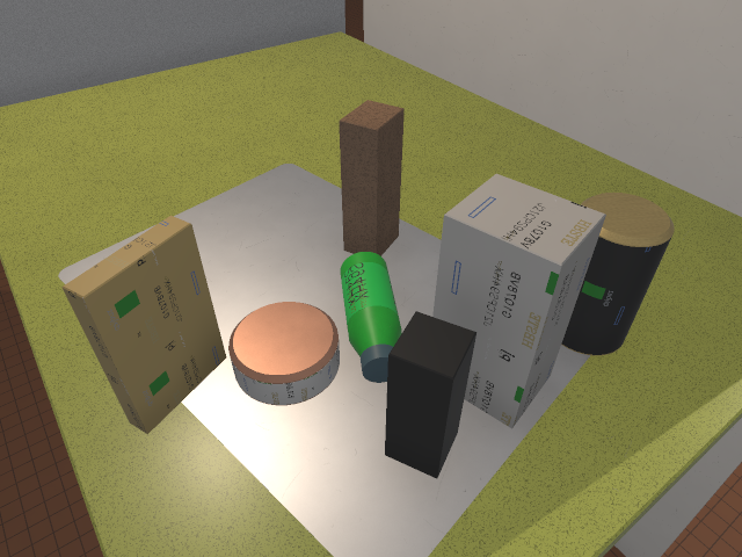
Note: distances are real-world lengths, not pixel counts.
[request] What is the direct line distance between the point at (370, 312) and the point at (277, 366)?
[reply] Approximately 8 centimetres
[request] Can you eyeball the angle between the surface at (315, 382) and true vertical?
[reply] Approximately 0°
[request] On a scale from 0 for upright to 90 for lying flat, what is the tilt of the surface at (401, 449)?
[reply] Approximately 0°
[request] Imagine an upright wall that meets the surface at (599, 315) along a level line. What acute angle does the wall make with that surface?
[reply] Approximately 0°
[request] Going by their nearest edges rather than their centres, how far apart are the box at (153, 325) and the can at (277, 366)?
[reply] Approximately 1 centimetre
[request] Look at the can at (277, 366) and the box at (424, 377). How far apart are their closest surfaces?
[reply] Approximately 6 centimetres
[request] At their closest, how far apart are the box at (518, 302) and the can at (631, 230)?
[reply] Approximately 3 centimetres
